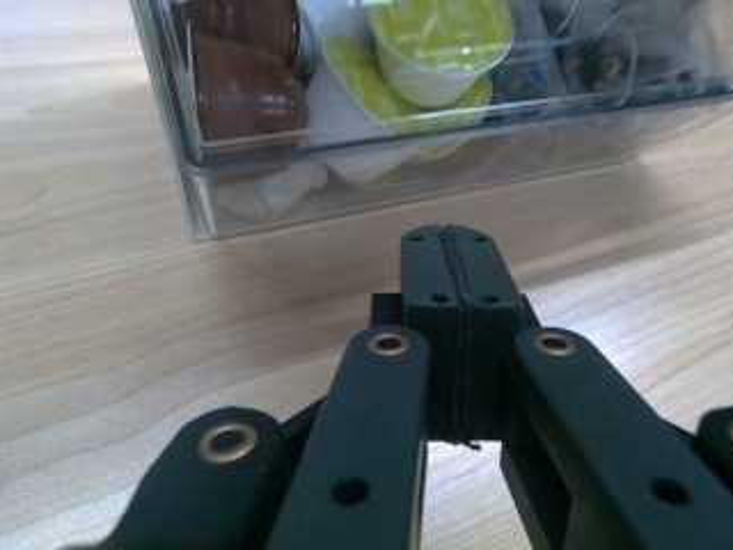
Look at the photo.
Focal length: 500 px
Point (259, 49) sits 0.18 m from the camera.
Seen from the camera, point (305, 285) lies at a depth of 0.21 m.
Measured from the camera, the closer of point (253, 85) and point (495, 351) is point (495, 351).
